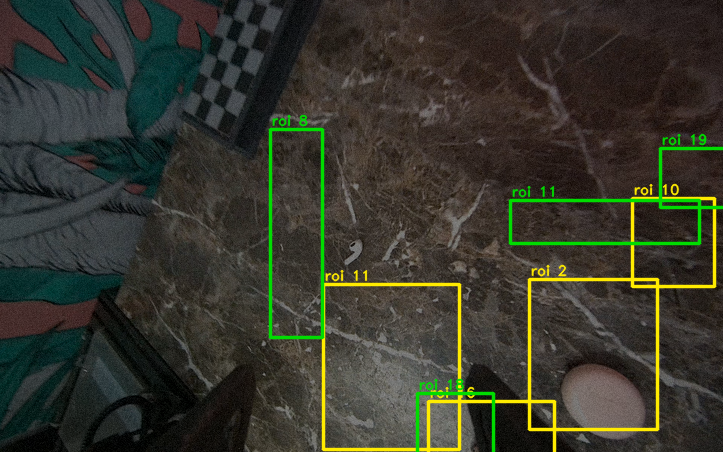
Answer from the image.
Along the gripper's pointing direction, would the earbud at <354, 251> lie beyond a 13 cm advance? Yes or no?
yes
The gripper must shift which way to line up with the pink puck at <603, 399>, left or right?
right
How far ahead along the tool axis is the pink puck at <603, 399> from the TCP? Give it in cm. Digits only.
5.7
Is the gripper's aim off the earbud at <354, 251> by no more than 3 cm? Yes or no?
no
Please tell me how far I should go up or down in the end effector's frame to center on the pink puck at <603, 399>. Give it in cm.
down by 10.8
